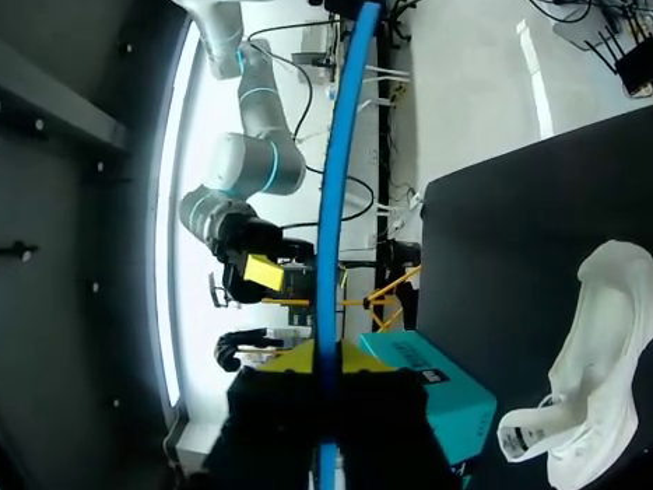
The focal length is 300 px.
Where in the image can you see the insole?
[610, 314]

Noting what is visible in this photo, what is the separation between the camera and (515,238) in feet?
1.310

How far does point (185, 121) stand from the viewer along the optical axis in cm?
296.0

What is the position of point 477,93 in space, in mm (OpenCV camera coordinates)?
(974, -966, 1529)

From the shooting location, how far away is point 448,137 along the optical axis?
1963mm

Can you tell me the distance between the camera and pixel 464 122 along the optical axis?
67.95 inches

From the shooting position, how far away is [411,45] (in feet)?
7.968

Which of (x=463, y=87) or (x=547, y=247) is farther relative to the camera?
(x=463, y=87)

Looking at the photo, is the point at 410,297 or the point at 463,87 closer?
the point at 463,87

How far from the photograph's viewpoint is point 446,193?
636 millimetres

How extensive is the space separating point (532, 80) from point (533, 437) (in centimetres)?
153.5

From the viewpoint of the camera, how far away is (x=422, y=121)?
2.382m

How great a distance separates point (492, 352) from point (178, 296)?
3408 millimetres

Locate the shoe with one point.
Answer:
[597, 356]

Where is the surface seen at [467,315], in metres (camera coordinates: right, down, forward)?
(0.280, 0.141, 0.526)

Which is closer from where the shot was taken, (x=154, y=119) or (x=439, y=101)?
(x=439, y=101)

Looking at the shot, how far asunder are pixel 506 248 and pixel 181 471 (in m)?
4.506

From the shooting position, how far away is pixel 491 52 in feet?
4.229

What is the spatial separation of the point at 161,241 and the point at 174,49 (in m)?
2.324
